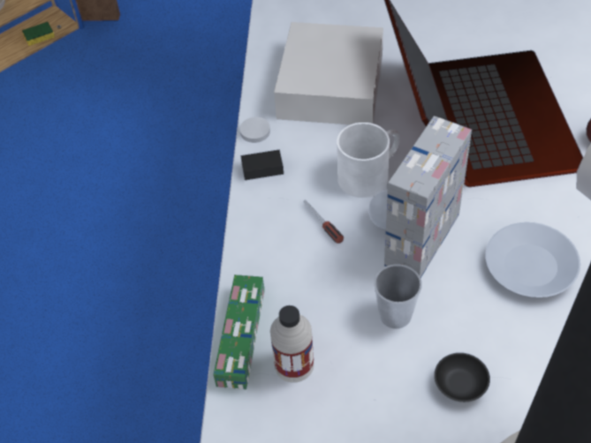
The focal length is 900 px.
Question: the depth at the mug located at column 364, row 171?
Options: 5 ft | 20 ft | 41 ft | 10 ft
Answer: 5 ft

Question: the depth at the laptop located at column 494, row 110?
Options: 8 ft | 4 ft | 6 ft | 11 ft
Answer: 6 ft

Question: Taking the surface at column 351, row 182 as the closer one, how much farther is the surface at column 212, row 312?
Options: 1 ft | 3 ft | 2 ft
Answer: 2 ft

Question: Can you tell how far the box located at column 329, row 73 is from the camera?
Options: 10 ft | 6 ft | 3 ft
Answer: 6 ft

